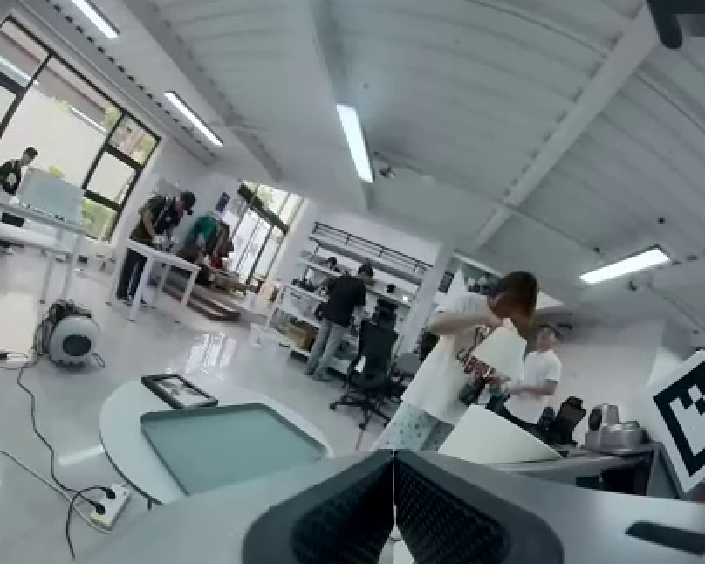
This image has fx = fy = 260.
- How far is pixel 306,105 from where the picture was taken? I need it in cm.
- 282.0 centimeters
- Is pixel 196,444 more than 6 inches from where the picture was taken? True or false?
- true
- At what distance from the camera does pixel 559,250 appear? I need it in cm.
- 295.4 centimeters
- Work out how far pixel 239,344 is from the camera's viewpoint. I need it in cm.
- 341.2 centimeters
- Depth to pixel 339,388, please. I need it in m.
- 3.183 meters
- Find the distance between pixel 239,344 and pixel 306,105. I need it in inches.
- 119.2 inches
